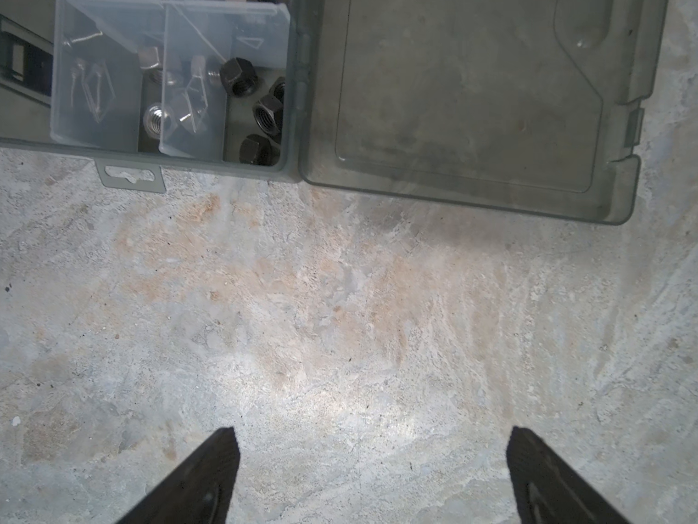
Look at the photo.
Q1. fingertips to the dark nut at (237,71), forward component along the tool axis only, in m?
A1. 0.168 metres.

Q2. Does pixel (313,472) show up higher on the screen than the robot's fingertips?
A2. No.

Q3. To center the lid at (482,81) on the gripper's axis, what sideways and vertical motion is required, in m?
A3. 0.076 metres to the right; 0.099 metres up.

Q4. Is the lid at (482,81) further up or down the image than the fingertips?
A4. Up.

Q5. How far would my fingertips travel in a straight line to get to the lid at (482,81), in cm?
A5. 21.1 centimetres.

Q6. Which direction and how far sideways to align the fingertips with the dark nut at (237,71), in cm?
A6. 8.2 centimetres to the left.

